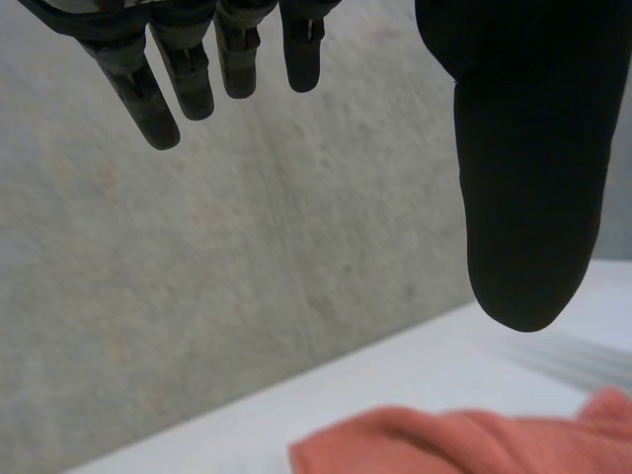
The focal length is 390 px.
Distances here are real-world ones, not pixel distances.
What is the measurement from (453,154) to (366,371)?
47.2 cm

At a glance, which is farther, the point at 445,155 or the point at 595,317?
the point at 445,155

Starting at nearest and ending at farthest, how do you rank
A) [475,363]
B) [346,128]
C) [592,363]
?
[592,363], [475,363], [346,128]

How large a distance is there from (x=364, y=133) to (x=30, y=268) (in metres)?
0.592

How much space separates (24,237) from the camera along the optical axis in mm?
562

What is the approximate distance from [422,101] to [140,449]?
2.584 feet

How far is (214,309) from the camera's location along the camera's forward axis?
0.649 metres

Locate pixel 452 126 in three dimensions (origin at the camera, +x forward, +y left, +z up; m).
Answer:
(0.796, -0.280, 0.234)

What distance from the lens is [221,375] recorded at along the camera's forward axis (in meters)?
0.653

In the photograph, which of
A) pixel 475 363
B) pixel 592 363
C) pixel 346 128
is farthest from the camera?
pixel 346 128

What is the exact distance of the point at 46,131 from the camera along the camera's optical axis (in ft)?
1.871

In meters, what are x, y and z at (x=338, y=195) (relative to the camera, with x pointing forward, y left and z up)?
(0.718, -0.039, 0.084)

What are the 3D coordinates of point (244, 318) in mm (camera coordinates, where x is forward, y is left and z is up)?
(665, 124, -134)

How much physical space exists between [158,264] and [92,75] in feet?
1.004

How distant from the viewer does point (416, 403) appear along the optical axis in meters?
0.501

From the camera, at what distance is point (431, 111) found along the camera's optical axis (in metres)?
0.780

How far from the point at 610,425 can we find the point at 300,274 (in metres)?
0.472

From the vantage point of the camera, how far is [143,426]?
61.4 centimetres

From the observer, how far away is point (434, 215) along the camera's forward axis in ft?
2.572

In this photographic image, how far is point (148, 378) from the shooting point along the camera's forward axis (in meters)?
0.617

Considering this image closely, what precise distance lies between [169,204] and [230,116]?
182mm

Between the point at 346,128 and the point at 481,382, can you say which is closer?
the point at 481,382

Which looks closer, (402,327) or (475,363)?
(475,363)
